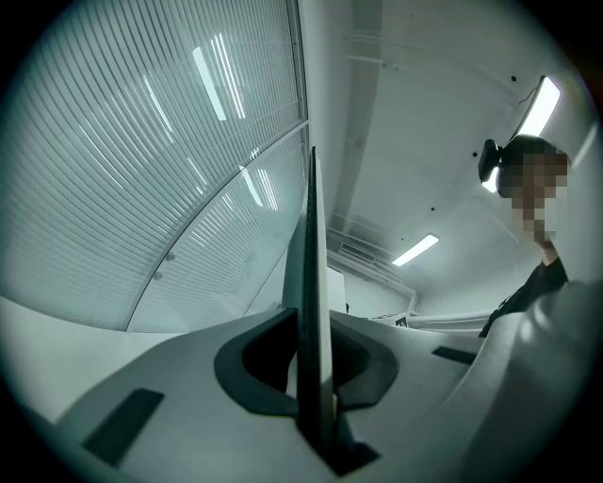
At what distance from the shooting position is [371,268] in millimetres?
3839

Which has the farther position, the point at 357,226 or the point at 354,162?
the point at 357,226

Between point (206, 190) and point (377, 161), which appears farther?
point (377, 161)

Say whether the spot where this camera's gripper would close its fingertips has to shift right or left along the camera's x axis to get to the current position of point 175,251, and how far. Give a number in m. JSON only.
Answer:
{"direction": "left", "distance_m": 0.604}

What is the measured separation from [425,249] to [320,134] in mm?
2645

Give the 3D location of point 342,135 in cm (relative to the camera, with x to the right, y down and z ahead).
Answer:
(59.3, -156.2, 176.7)

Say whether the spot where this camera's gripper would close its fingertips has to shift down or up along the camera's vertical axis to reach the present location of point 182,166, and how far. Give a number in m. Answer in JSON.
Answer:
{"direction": "up", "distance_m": 0.356}

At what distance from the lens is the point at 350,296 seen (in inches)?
152.05

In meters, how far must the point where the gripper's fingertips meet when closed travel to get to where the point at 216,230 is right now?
0.829

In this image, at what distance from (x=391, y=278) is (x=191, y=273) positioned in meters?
4.586

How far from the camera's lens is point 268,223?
1.264 metres

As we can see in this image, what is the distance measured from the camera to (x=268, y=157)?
873mm

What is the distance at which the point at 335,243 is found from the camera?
409.1 cm

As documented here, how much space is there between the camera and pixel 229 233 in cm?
86.1

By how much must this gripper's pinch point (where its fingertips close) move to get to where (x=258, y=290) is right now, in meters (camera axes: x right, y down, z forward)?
(-0.545, 0.549, 1.554)

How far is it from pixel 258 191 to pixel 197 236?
50.3cm

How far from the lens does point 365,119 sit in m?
1.565

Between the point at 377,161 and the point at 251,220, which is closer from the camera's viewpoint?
the point at 251,220

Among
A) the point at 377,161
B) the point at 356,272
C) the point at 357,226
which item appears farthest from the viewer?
the point at 356,272

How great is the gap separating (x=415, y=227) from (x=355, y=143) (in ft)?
7.100

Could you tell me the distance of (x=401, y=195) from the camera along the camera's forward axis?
2.252m

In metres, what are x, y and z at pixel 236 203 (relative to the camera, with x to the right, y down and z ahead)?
(-0.403, -0.233, 0.806)

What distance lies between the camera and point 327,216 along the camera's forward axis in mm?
3151

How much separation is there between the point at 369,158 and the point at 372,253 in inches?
101.24

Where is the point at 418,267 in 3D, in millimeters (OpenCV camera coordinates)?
(3103, 693, 3131)

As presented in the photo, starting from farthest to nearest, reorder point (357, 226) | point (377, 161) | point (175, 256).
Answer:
point (357, 226), point (377, 161), point (175, 256)

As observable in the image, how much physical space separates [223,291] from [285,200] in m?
0.983
